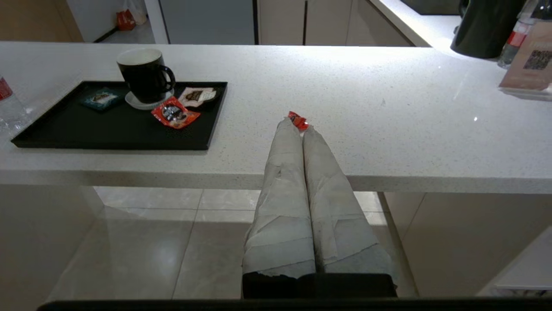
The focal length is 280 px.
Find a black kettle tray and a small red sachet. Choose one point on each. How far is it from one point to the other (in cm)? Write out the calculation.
Black kettle tray: pixel (123, 128), depth ≈ 54.6 cm
Small red sachet: pixel (171, 112), depth ≈ 56.2 cm
Offset across the image ≈ 9.5 cm
Depth offset = 56.2 - 54.6 = 1.6 cm
Total distance = sqrt(offset across the image^2 + depth offset^2) = sqrt(9.5^2 + 1.6^2) = 9.6 cm
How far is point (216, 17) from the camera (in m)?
1.944
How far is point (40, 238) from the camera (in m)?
1.079
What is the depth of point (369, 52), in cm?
86.9
